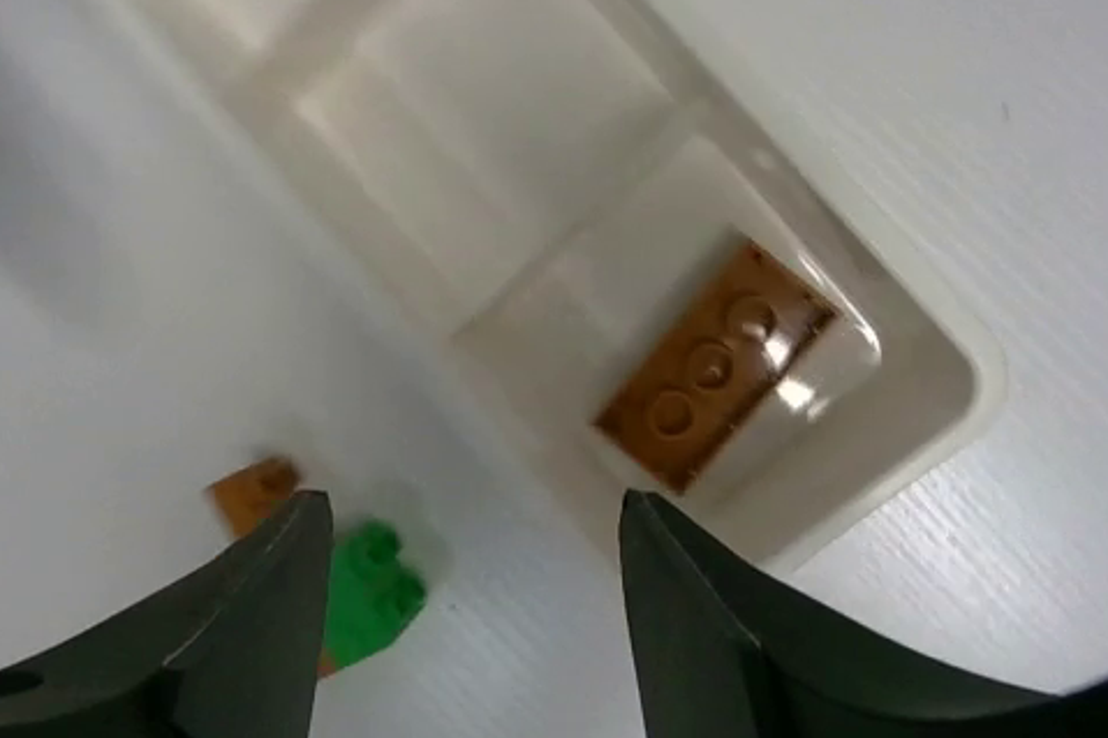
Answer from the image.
- What would you say the width of the reddish-brown lego seen at (739, 336) is?
- 1.2 inches
- What's the end-to-end length of the reddish-brown lego seen at (739, 336)?
- 2.5 inches
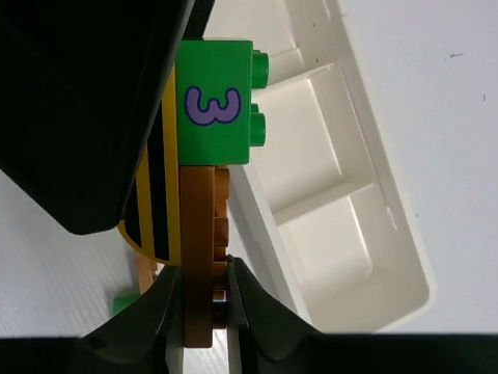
- What would you say the width of the green brick seen at (218, 72) is?
- 0.7 inches
- What's the end-to-end length of the green brick seen at (218, 72)?
- 1.2 inches
